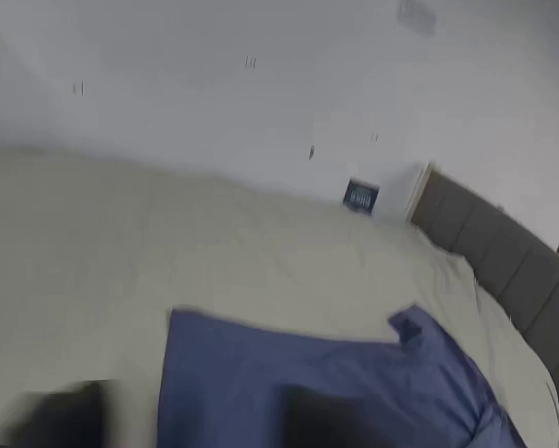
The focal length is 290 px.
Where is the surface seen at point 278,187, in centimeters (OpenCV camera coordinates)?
(-0.1, -15.8, 128.4)

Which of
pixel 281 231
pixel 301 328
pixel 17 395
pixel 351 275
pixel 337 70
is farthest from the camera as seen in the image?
pixel 337 70

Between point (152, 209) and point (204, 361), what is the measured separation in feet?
1.67

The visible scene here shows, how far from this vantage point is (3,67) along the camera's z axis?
0.72 meters

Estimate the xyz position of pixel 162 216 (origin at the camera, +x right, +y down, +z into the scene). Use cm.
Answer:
(-30.0, -2.4, 71.9)

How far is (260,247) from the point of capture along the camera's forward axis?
753mm

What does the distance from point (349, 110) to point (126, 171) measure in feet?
3.12

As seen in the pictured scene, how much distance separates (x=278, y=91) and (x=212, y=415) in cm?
112.5

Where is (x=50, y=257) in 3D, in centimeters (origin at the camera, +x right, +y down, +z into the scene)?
(-40.9, 5.2, 41.4)

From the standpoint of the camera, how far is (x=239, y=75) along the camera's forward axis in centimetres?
105.3

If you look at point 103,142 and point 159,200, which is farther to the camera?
point 103,142

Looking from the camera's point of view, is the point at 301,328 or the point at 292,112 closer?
the point at 301,328

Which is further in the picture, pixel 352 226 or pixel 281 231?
pixel 352 226

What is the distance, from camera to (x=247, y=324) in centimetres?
47.1

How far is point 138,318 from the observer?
0.39 m

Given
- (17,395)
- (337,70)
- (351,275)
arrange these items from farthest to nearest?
1. (337,70)
2. (351,275)
3. (17,395)

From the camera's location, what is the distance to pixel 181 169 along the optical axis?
1137 millimetres

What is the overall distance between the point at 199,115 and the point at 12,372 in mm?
1052

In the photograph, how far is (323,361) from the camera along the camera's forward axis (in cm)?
44.0

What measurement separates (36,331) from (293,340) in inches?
15.78

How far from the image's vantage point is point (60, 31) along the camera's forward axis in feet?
2.51

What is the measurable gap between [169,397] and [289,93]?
113.3 cm

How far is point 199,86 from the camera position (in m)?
1.03
